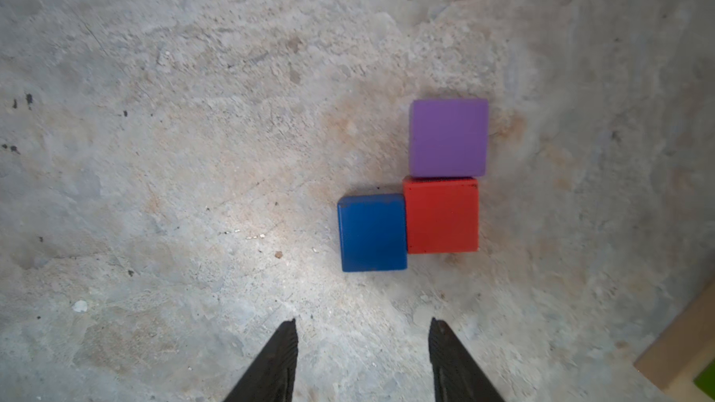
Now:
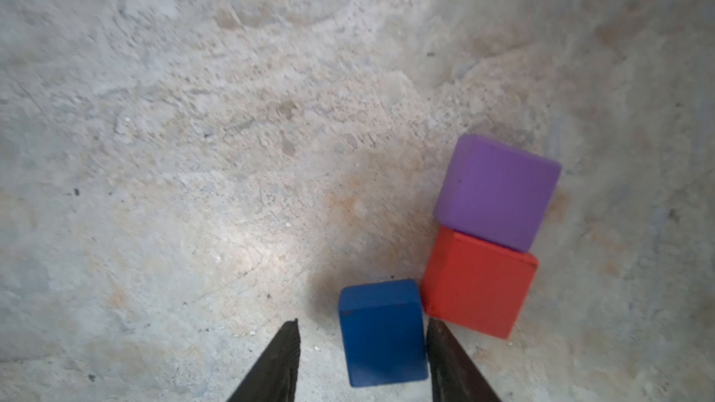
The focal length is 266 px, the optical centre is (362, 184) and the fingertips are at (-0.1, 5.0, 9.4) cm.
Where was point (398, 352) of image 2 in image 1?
[385, 250]
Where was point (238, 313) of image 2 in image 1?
[250, 218]
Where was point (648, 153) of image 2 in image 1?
[592, 82]
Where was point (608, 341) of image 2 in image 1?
[562, 248]
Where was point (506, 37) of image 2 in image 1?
out of view
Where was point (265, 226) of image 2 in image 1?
[274, 143]
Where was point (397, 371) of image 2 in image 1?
[380, 259]
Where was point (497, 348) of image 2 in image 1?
[466, 253]
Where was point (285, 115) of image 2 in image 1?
[293, 49]
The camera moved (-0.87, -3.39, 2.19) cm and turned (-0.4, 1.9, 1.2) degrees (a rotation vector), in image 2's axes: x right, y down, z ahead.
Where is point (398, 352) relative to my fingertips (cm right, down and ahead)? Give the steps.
In image 1: (385, 250)
Lens distortion: small
With the camera's turn undone = (385, 250) rotated by (0.4, -1.9, -1.2) degrees = (377, 247)
Shift in y = 247 − 352 = -105 px
Pixels from centre = 247 − 184 = 63 px
Depth = (focal length × move down − pixels from centre × move ahead) ÷ shift = (266 × (-3.39) − 63 × 2.19) ÷ (-105) = (-901.74 − 137.97) ÷ (-105) = -1039.71 ÷ (-105) = 9.9 cm
Right of the camera ≈ 1.4 cm
Down from the camera ≈ 5.8 cm
Offset = (right, down, depth) − fingertips = (1.4, 5.8, 9.9) − (-0.1, 5.0, 9.4) = (1.5, 0.8, 0.5) cm
Between the fingers? yes
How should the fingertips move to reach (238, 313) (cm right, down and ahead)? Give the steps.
In image 1: (250, 218)
Lens distortion: small
With the camera's turn undone = (250, 218) rotated by (0.4, -1.9, -1.2) degrees = (240, 219)
Shift in y = 219 − 313 = -94 px
Pixels from centre = 219 − 184 = 35 px
Depth = (focal length × move down − pixels from centre × move ahead) ÷ shift = (266 × (-3.39) − 35 × 2.19) ÷ (-94) = (-901.74 − 76.65) ÷ (-94) = -978.39 ÷ (-94) = 10.4 cm
Right of the camera ≈ -4.9 cm
Down from the camera ≈ 4.6 cm
Offset = (right, down, depth) − fingertips = (-4.9, 4.6, 10.4) − (-0.1, 5.0, 9.4) = (-4.8, -0.4, 1.0) cm
Between the fingers? maybe
